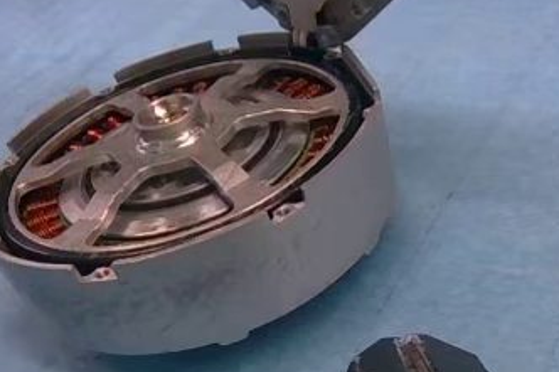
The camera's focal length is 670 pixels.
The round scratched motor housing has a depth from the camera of 14.7 cm.
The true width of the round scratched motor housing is 8.9 cm.
